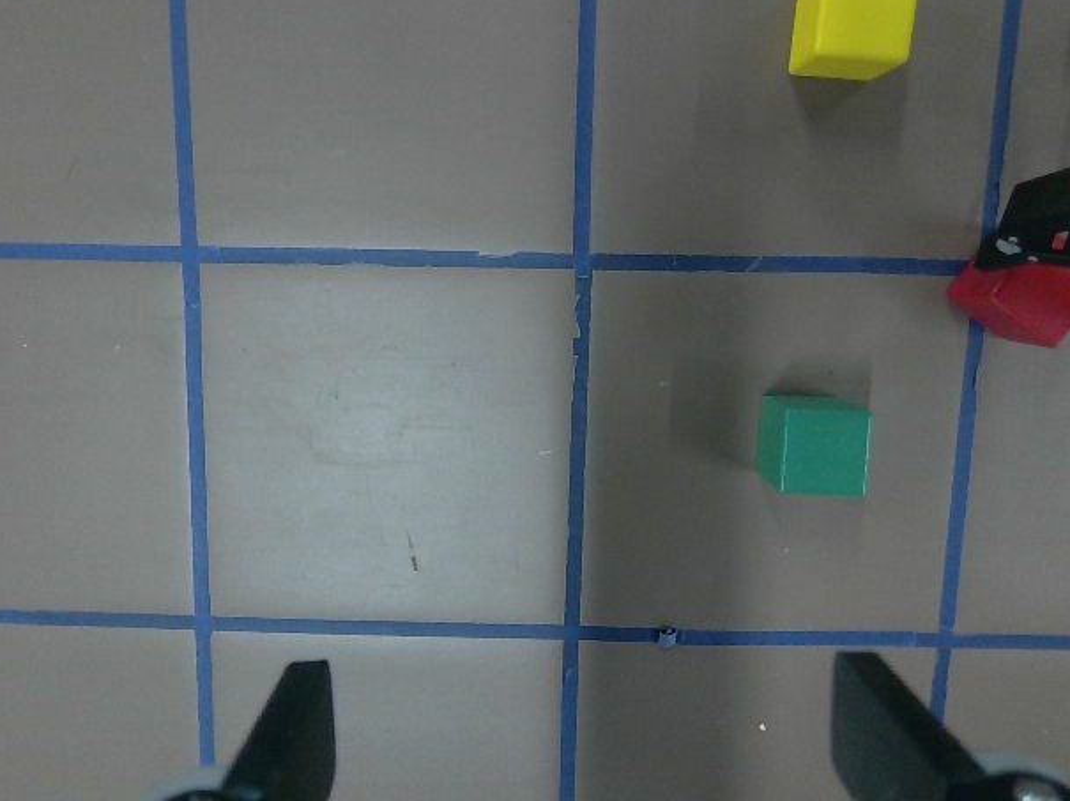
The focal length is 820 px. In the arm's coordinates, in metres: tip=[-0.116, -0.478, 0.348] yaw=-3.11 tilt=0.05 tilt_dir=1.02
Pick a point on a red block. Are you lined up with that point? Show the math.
Red block: pixel (1024, 305)
Where the gripper would land: (546, 390)
Error right in the picture ~ 0.261 m
Error up in the picture ~ 0.054 m
Picture right, in the arm's axes = (cos(yaw), sin(yaw)) = (cos(-3.11), sin(-3.11)) = (-1.000, -0.032)
Picture up, in the arm's axes = (-sin(yaw), cos(yaw)) = (0.032, -1.000)
Move = error right * picture right + error up * picture up = 0.261 * (-1.000, -0.032) + 0.054 * (0.032, -1.000) = (-0.259, -0.062) m
Target = tip + move = (-0.116, -0.478) + (-0.259, -0.062) = (-0.375, -0.540) m
Distance to move = sqrt((-0.259)**2 + (-0.062)**2) = 0.266 m
Lined up (within 0.02 m)? 0.266 >= 0.02, so no
